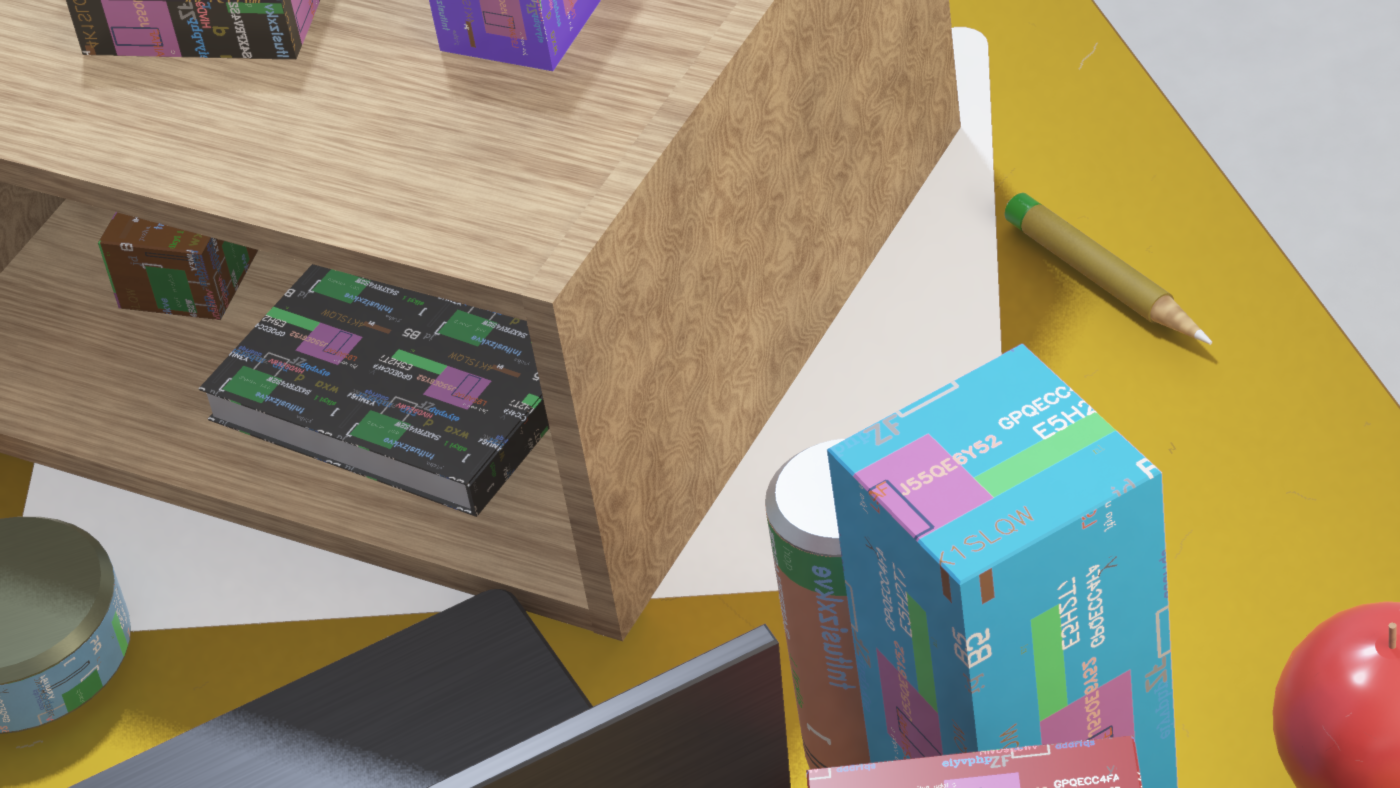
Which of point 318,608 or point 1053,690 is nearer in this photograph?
point 1053,690

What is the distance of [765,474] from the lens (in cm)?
139.8

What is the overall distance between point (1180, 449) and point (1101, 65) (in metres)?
0.23

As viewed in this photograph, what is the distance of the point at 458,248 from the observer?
4.114 feet

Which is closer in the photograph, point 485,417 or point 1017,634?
point 1017,634

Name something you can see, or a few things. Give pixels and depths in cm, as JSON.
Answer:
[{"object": "marker", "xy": [1099, 265], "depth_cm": 144.1}]

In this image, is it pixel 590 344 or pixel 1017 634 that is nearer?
pixel 1017 634

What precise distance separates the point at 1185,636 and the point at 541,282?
272 millimetres

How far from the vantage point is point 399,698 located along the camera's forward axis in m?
1.32

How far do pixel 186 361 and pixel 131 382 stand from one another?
0.077ft

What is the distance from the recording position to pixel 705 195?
1.32m

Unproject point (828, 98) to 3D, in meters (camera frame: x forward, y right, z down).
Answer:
(1.396, 0.049, -0.113)

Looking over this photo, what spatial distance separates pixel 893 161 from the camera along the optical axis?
147.1 cm

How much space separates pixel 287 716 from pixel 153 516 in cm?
13.7

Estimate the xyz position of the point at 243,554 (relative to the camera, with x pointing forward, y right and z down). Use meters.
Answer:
(1.402, -0.175, 0.062)

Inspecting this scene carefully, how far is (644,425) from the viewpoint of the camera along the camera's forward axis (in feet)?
4.32

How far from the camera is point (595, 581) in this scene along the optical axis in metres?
1.33

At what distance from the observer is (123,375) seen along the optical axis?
1.47 metres
